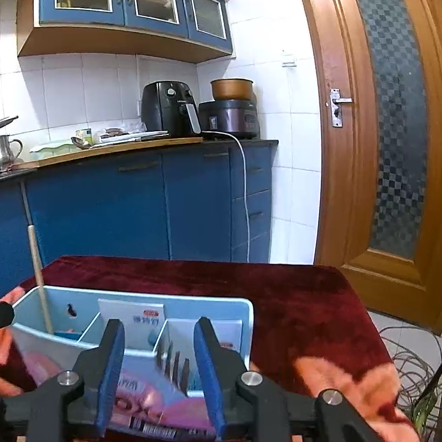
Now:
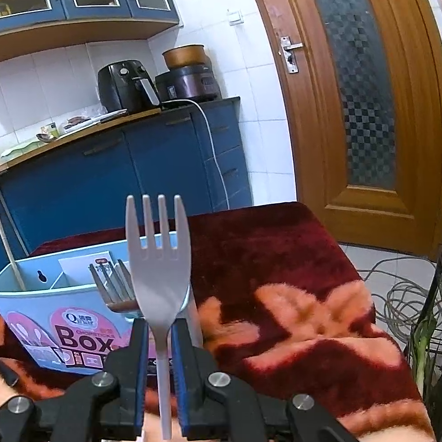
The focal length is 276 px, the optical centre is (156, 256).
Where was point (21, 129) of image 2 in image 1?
[56, 127]
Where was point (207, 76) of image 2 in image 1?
[251, 113]
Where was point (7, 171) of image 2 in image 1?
[36, 170]
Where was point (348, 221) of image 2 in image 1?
[361, 284]
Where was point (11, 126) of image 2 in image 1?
[45, 122]
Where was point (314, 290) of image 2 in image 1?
[351, 370]
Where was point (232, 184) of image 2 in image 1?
[255, 227]
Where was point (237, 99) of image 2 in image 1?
[275, 142]
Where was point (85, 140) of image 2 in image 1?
[121, 156]
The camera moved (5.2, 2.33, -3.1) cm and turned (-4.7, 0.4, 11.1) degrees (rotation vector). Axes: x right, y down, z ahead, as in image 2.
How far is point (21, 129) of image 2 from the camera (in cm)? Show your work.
Match in image 1: (56, 127)
Lens distortion: too large to triangulate
Estimated depth ≈ 107.6 cm
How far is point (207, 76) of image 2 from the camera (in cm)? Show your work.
Match in image 1: (251, 113)
Lens distortion: too large to triangulate
Estimated depth ≈ 117.0 cm
